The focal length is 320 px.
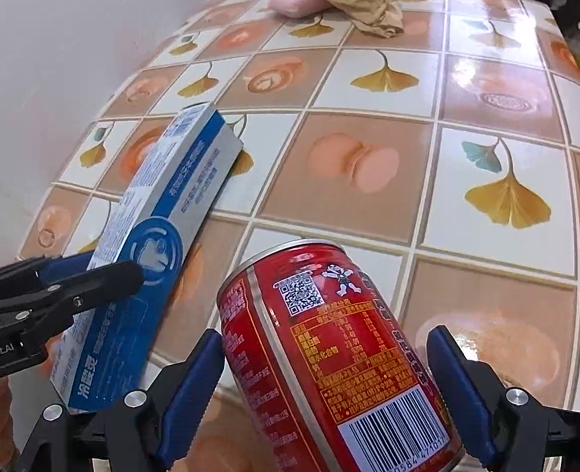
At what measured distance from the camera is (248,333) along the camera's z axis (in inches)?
3.74

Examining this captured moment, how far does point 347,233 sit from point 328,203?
2.3 cm

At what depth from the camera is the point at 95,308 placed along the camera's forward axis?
138mm

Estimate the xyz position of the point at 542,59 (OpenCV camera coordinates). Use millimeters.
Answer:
(220, -168, 186)

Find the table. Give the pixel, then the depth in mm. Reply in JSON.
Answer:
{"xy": [491, 141], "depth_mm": 165}

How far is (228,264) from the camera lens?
0.182 m

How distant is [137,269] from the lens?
0.482 feet

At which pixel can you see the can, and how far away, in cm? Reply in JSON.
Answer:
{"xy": [336, 379], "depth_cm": 7.9}

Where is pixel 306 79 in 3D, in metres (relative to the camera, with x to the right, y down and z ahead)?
(0.010, -0.132, 0.247)

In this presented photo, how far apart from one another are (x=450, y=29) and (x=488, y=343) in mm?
288

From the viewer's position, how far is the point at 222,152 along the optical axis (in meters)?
0.199

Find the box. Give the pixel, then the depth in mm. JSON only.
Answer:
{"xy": [155, 249], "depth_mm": 166}

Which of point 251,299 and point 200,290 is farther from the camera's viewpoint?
point 200,290

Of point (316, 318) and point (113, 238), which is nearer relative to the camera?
point (316, 318)

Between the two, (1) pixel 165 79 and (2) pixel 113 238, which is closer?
(2) pixel 113 238

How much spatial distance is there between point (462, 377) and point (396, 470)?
3.3cm

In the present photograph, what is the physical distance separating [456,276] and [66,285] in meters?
0.184

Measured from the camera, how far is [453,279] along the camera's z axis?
137 mm

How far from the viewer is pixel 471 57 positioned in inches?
8.19

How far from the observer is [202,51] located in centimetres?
34.6
